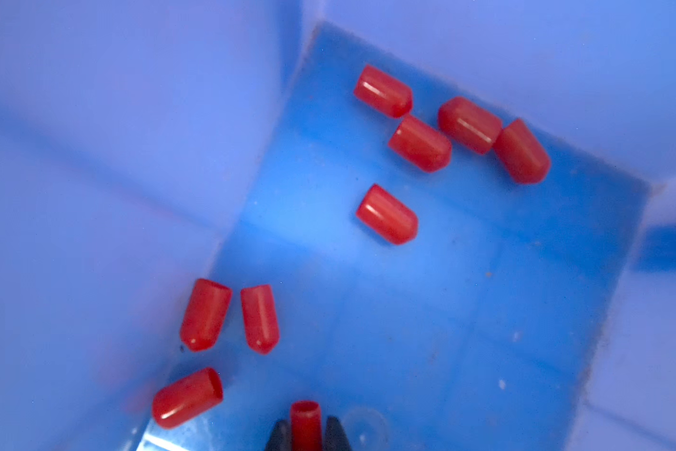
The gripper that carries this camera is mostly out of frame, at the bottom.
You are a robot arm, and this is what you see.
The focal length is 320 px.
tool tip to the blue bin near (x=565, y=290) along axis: 0.029 m
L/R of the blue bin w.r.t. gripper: Right
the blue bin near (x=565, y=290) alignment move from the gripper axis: 0.085 m right; 0.029 m up
